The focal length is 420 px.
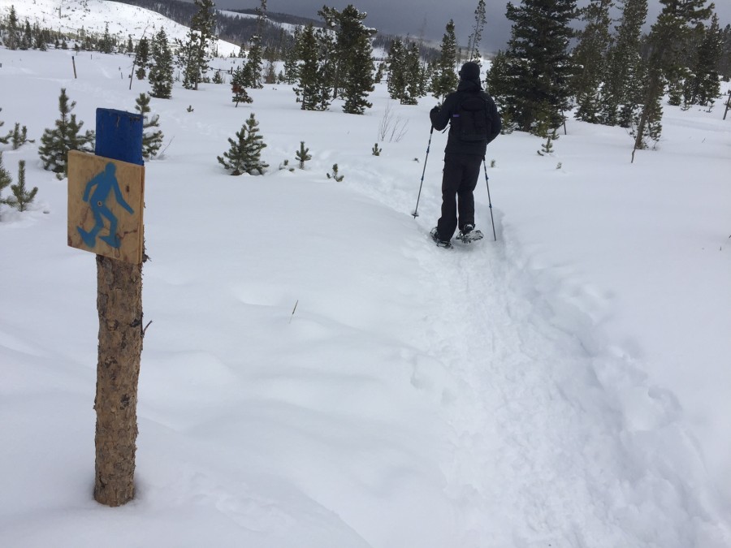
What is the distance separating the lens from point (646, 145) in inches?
587

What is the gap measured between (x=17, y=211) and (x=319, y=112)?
1500 centimetres

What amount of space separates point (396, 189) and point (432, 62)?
37.4m

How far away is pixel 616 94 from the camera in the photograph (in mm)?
24656

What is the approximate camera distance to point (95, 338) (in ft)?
10.0

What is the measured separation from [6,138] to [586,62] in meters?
28.7

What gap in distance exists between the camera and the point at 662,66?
14141 millimetres

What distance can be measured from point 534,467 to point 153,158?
394 inches

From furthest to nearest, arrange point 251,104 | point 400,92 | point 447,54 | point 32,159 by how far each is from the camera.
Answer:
1. point 447,54
2. point 400,92
3. point 251,104
4. point 32,159

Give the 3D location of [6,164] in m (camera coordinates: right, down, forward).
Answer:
(-6.93, -2.11, 8.09)

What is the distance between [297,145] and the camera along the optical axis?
38.6ft

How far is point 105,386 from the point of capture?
1550mm

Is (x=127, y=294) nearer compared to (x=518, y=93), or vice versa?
(x=127, y=294)

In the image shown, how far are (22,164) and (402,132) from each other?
11254mm

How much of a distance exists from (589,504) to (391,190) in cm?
702

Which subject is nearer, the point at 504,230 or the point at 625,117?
the point at 504,230

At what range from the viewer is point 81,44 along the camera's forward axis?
225 feet

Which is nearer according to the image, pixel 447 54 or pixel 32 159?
pixel 32 159

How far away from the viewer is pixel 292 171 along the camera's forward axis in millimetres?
9422

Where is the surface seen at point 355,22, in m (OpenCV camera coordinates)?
(-0.53, -13.18, 21.95)

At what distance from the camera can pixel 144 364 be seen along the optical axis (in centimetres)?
278

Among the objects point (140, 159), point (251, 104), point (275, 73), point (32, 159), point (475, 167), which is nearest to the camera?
point (140, 159)

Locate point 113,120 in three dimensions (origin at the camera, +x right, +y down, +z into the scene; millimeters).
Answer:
(-798, -486, 1327)
